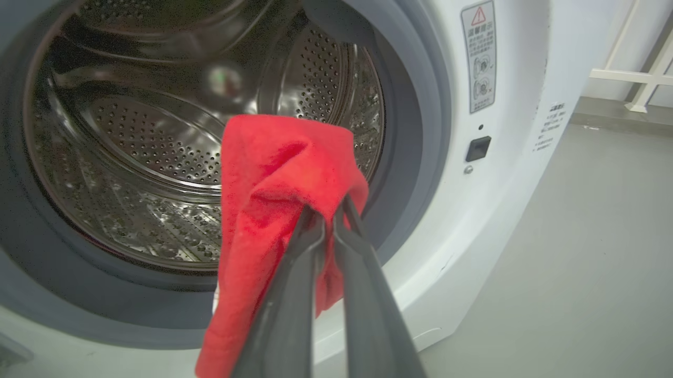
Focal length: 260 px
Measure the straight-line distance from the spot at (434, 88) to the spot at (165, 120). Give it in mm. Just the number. 485
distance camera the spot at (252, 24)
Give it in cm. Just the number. 44.5
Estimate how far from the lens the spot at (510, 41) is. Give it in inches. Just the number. 7.2
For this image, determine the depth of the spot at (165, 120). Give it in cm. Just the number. 47.5
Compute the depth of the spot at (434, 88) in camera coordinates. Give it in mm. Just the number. 182
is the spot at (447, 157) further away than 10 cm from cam yes
